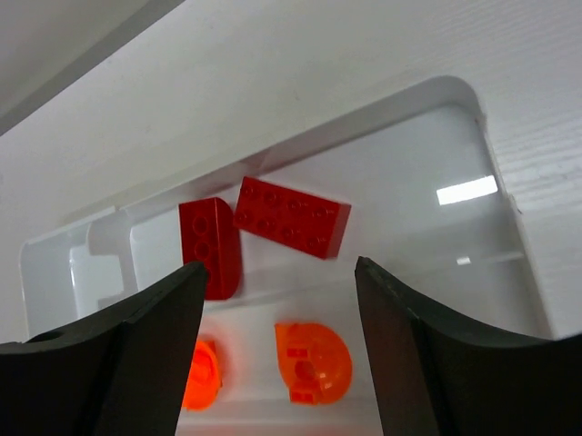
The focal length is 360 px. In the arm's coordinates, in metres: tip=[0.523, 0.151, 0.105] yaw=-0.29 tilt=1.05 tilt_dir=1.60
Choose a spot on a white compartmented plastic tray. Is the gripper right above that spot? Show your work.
White compartmented plastic tray: pixel (456, 249)
Spot straight below the gripper: (338, 263)
Offset right in the image ≈ 0.063 m
Offset up in the image ≈ 0.007 m
Image right, in the arm's axes = (cos(yaw), sin(yaw)) = (cos(-0.29), sin(-0.29)) = (0.958, -0.286)
Image up, in the arm's axes = (-sin(yaw), cos(yaw)) = (0.286, 0.958)
Move = offset right × image right + offset up × image up = 0.063 × (0.958, -0.286) + 0.007 × (0.286, 0.958) = (0.062, -0.011) m
Goal = tip + move = (0.523, 0.151) + (0.062, -0.011) = (0.585, 0.140) m
Length of the move = √(0.062² + (-0.011)²) = 0.063 m
Lined up (within 0.02 m)? 0.063 ≥ 0.02, so no
